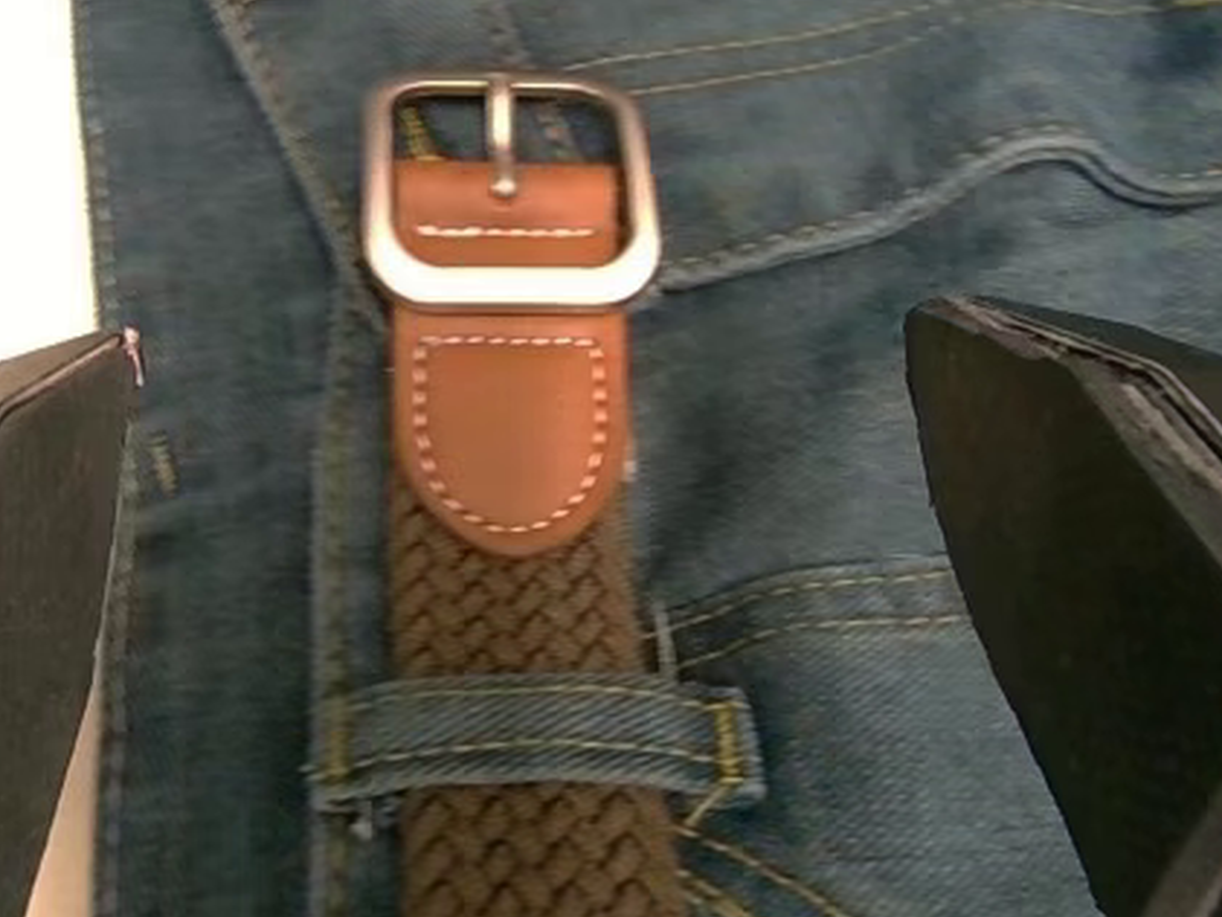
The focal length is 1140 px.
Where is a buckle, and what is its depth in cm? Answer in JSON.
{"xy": [416, 282], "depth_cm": 14.6}
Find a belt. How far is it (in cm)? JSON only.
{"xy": [538, 886], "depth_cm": 11.8}
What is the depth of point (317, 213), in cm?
16.9
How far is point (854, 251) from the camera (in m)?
0.165
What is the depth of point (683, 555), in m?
0.147
